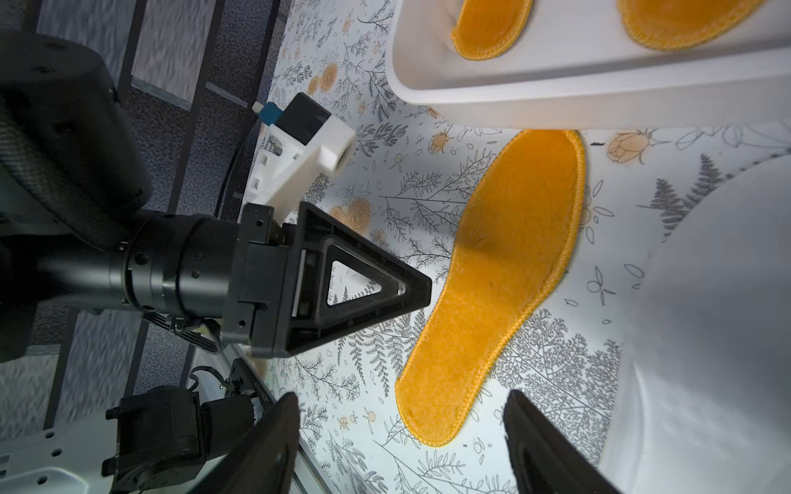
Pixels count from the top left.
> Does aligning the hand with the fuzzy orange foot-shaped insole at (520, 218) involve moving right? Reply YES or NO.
YES
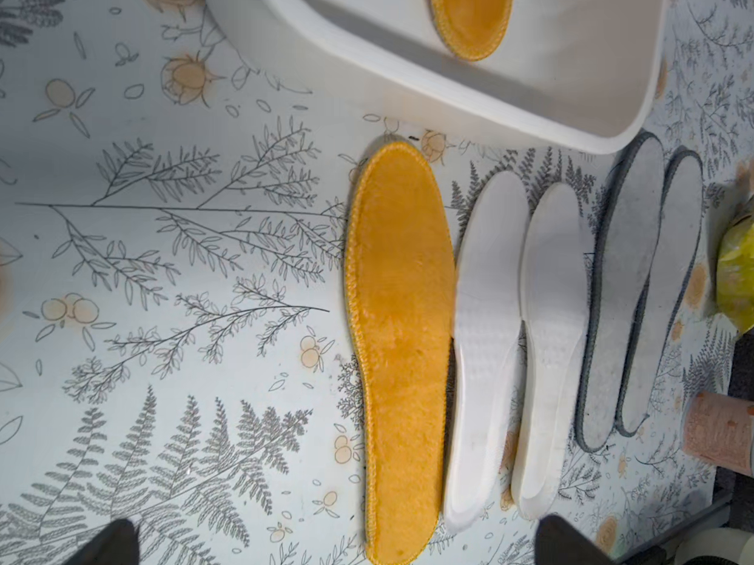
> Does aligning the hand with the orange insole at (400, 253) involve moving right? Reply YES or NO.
YES
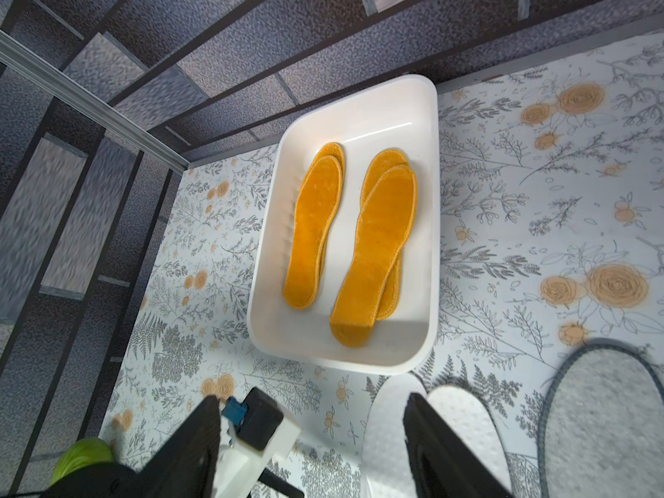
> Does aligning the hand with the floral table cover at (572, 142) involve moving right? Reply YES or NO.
YES
